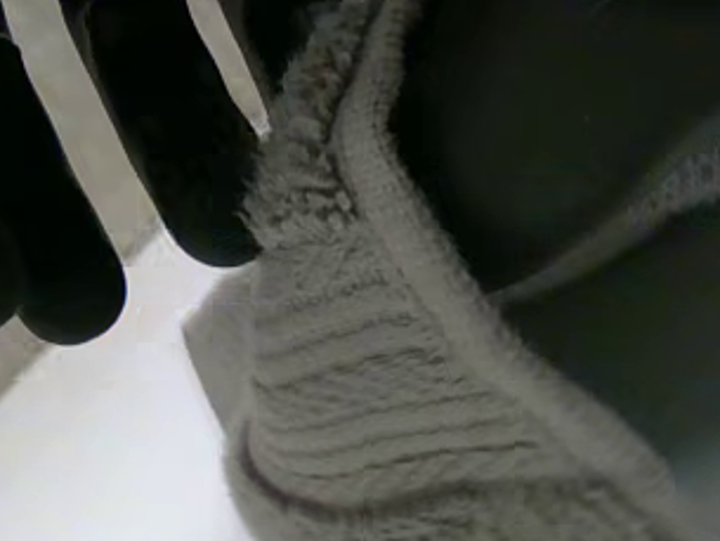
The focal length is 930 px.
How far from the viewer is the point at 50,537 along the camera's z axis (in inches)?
16.15

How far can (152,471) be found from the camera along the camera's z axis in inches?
15.38

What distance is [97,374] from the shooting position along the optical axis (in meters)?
0.534

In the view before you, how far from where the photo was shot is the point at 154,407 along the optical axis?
0.444 metres

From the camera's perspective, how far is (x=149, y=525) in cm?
35.7

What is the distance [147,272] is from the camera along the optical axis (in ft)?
2.041

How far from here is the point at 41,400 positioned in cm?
57.0

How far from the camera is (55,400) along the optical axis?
1.808ft

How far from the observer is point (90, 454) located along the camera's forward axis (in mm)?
450
